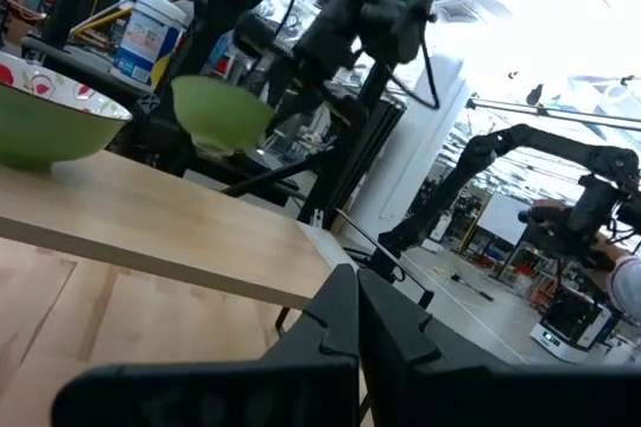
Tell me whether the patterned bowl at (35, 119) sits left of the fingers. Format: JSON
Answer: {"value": true}
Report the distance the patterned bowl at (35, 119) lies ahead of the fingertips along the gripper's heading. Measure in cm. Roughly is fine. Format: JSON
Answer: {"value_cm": 16}
